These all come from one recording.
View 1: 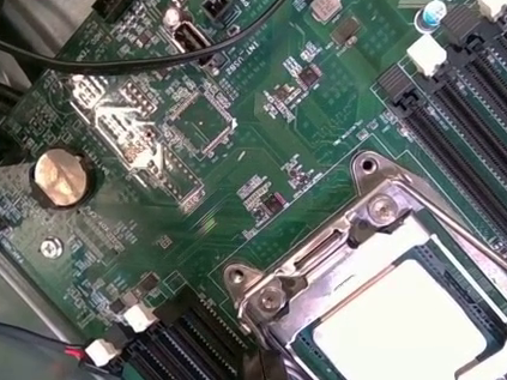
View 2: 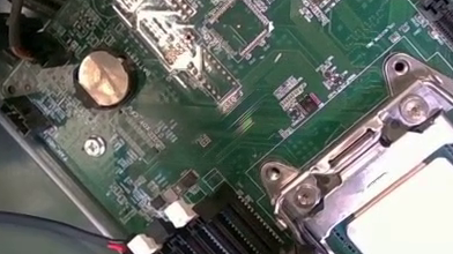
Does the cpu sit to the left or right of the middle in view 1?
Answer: Right
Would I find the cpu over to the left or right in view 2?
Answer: Right
